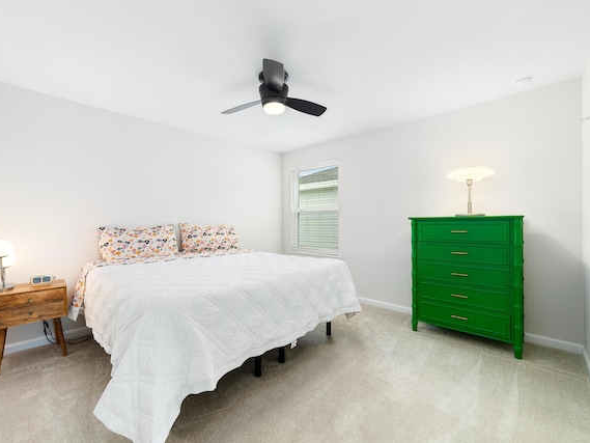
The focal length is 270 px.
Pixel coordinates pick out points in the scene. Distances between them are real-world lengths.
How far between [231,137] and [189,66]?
5.72 ft

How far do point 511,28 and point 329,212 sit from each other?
283 centimetres

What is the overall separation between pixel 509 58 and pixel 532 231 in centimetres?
152

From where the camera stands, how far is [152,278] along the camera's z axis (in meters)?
1.90

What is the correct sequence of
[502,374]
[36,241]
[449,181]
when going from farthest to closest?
[449,181], [36,241], [502,374]

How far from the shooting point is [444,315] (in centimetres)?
265

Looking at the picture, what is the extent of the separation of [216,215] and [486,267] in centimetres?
316

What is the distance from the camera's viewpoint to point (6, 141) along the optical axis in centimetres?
228

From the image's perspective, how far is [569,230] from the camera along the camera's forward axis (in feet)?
7.96

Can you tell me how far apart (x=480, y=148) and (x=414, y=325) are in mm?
1927

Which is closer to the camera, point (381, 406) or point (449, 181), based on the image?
point (381, 406)

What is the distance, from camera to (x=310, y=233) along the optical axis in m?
4.51

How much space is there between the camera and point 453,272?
260 centimetres

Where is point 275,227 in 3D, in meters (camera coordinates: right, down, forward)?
(-0.35, 0.10, 4.67)

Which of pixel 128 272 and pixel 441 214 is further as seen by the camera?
pixel 441 214

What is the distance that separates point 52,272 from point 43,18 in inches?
82.9

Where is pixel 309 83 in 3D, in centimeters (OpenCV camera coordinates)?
(12, -120, 236)

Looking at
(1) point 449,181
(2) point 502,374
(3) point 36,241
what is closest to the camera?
(2) point 502,374

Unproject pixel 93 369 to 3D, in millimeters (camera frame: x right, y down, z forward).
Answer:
(-1547, 1137, 2021)

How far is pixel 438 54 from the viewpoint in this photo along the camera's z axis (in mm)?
1993

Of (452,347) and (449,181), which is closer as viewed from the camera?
(452,347)

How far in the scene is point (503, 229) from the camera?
232cm

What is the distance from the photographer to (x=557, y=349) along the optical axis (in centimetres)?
245
